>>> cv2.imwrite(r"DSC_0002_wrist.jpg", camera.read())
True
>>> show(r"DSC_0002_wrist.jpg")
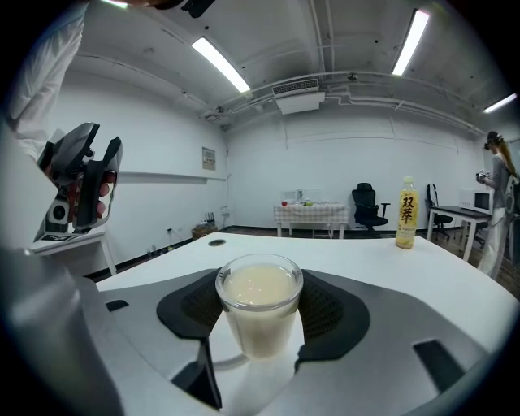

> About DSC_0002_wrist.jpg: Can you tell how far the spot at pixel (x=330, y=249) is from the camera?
roughly 0.3 meters
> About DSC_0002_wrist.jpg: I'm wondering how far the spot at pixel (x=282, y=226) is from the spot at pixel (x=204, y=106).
roughly 3.4 meters
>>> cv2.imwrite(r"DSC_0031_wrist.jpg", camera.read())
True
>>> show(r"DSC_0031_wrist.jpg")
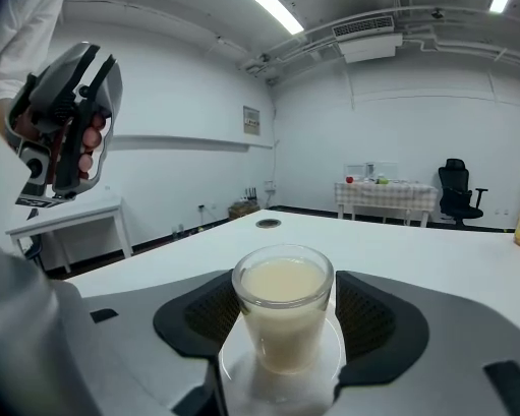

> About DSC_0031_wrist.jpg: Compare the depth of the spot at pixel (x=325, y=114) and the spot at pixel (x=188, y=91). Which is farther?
the spot at pixel (x=325, y=114)
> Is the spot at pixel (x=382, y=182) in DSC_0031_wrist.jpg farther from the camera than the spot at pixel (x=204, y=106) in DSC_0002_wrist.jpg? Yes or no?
no
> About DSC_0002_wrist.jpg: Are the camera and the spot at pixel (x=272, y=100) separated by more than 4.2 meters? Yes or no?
no
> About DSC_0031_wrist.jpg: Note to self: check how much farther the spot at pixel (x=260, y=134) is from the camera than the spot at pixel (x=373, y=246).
roughly 2.8 meters
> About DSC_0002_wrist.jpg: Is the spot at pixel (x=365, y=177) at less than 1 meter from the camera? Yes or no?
no
